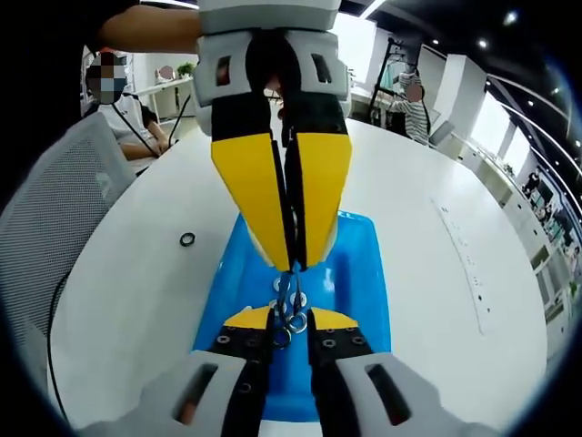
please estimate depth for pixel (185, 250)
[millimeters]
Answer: Around 182 mm.
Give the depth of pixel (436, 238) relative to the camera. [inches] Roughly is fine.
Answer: Around 10 in.
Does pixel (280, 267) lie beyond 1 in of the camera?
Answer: Yes.
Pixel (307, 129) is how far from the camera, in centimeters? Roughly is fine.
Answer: Around 6 cm.
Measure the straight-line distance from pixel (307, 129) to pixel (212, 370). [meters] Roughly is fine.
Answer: Around 0.09 m.
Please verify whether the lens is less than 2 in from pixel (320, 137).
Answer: No.
